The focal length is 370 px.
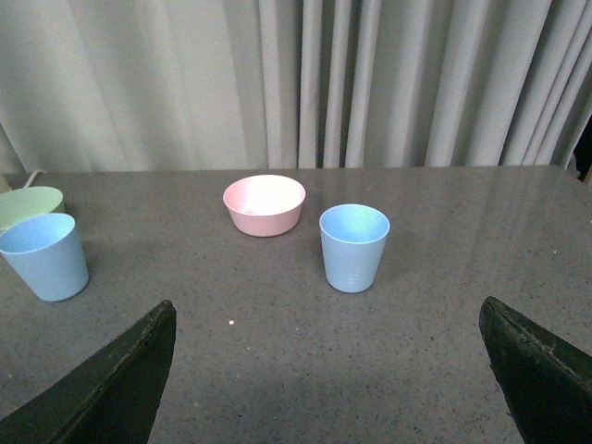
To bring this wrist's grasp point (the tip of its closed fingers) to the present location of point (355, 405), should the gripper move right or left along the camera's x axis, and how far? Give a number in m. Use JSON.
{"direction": "right", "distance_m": 0.043}

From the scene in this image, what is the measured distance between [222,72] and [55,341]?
18.23 inches

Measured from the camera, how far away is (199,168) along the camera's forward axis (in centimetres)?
73.1

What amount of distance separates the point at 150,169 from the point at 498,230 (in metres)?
0.627

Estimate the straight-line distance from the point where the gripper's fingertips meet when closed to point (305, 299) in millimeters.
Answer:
328

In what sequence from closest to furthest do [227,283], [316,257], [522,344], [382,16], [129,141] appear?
[522,344], [227,283], [316,257], [382,16], [129,141]

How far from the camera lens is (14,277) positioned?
462mm

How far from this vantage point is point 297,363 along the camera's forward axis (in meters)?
0.351

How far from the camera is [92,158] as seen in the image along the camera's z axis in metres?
0.720

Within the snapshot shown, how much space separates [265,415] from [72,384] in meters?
0.275

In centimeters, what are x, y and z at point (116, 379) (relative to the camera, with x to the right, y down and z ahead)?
(-3.5, 3.0, 7.0)

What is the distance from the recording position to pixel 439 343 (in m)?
0.367

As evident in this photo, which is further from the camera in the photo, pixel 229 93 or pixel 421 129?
pixel 421 129

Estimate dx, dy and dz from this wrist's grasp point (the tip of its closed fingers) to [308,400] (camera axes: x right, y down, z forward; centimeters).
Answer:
(0.3, 13.0, 21.9)

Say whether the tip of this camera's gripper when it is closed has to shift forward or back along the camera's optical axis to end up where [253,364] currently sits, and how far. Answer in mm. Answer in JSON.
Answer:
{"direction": "forward", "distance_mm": 250}

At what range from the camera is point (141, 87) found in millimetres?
636

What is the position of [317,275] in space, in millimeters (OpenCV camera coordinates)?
(27, 61, 458)

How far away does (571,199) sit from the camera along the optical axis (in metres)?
0.606

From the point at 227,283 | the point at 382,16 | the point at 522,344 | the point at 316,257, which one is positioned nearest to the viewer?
the point at 522,344

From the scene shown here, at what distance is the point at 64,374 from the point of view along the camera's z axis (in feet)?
1.129

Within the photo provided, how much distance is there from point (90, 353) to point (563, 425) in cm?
39.9

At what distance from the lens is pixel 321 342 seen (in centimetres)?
37.0

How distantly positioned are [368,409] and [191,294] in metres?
0.232

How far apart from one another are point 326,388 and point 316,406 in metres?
0.019

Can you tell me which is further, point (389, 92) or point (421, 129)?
point (421, 129)

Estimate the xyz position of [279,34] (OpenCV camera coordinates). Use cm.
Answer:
(-2.5, -29.5, 56.4)

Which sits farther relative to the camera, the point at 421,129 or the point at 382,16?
the point at 421,129
